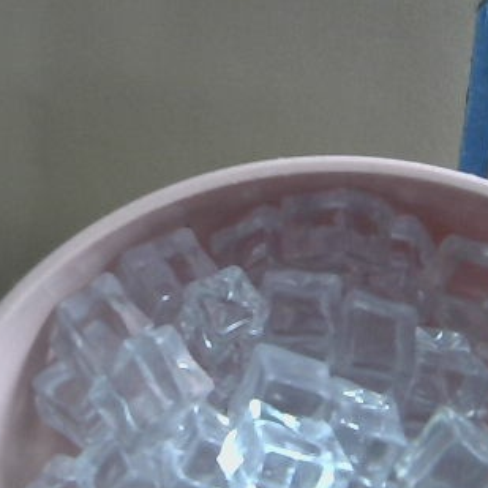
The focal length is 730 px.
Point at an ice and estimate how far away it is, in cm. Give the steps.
Pixel: (375, 338)
Edge pixels: (368, 388), (382, 299)
Apparent span = sqrt((382 - 368)**2 + (388 - 299)**2) = 90 px
Real span ~ 2.5 cm
Depth = focal length * real span / apparent span = 730 * 2.5 / 90 = 20.3 cm
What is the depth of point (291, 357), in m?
0.204
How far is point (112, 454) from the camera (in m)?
0.203
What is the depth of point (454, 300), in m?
0.208
